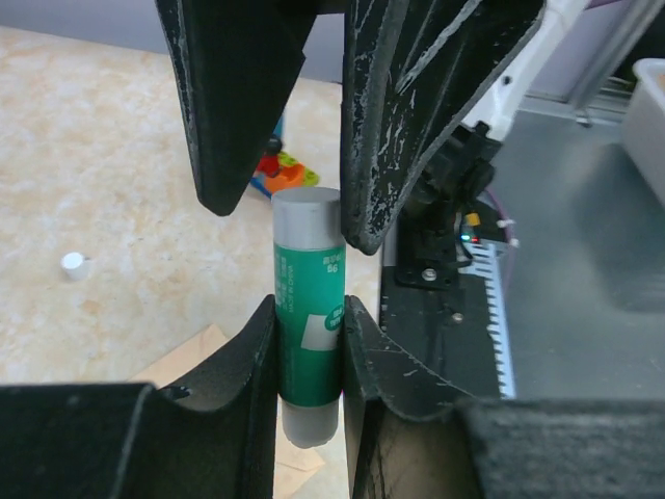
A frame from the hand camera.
the green glue stick at pixel (310, 281) further than 5.9 cm from cam
Yes or no?
Answer: Yes.
does the point at (425, 232) exceed 100 cm in distance from the camera
Yes or no?
Answer: No.
What distance separates the point at (453, 272) from the camera?
Answer: 49.4 cm.
Quick one: depth of the point at (215, 255)?
Answer: 47.3 cm.
